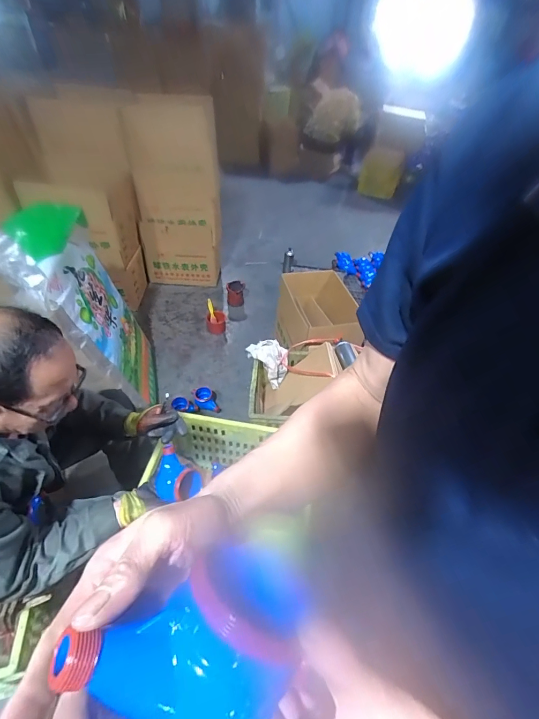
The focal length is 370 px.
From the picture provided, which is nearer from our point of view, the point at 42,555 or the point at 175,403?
the point at 42,555

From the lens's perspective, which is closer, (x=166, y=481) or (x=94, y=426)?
(x=166, y=481)

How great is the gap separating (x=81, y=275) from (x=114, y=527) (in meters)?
0.859

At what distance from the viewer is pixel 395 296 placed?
289 millimetres

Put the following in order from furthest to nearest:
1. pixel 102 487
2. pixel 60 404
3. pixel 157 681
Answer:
1. pixel 102 487
2. pixel 60 404
3. pixel 157 681

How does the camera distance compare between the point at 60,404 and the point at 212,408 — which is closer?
the point at 60,404

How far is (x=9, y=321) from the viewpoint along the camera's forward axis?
0.545 m

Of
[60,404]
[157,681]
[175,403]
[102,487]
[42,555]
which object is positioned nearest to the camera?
[157,681]

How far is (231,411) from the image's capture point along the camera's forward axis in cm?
157.5

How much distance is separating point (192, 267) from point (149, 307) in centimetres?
33.1

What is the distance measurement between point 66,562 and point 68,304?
29.10 inches

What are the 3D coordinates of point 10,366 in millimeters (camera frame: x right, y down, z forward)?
(-375, 10, 534)

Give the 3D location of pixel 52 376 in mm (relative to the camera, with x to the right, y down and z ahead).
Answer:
(-342, 27, 581)

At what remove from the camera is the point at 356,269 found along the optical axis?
6.682ft

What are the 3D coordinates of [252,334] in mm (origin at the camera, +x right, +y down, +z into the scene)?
(-95, -135, 2001)

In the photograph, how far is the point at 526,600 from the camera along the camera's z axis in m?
0.186

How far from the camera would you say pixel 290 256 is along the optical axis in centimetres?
209.5

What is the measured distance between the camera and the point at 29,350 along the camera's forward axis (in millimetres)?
543

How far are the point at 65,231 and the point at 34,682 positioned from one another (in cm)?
131.9

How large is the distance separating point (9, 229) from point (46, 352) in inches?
31.95

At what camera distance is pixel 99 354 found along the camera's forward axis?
1.224 meters

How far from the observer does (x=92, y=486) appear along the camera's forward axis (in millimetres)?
1355

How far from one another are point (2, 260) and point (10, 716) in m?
1.142
